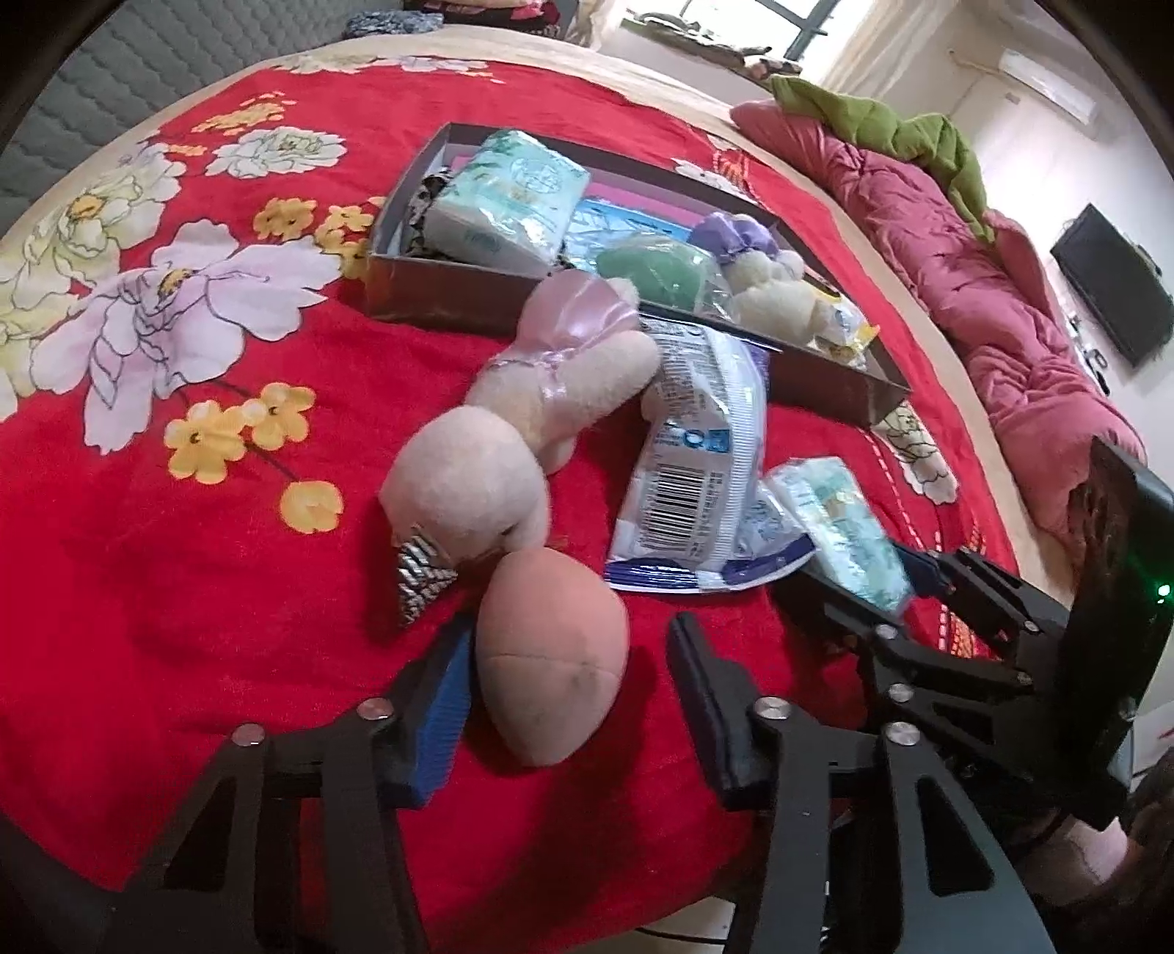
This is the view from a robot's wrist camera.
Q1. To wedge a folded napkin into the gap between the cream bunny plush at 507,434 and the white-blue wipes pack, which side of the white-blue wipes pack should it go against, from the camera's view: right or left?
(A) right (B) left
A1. B

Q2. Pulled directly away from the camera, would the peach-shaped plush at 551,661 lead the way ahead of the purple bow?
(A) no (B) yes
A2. A

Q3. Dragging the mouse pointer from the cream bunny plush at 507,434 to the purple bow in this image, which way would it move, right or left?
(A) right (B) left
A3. A

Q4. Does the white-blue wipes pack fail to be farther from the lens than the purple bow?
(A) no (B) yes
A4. B

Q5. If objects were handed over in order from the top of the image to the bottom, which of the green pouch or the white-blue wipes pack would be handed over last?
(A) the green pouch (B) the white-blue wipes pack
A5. B

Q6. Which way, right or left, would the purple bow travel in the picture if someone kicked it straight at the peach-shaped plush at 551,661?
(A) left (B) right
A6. A

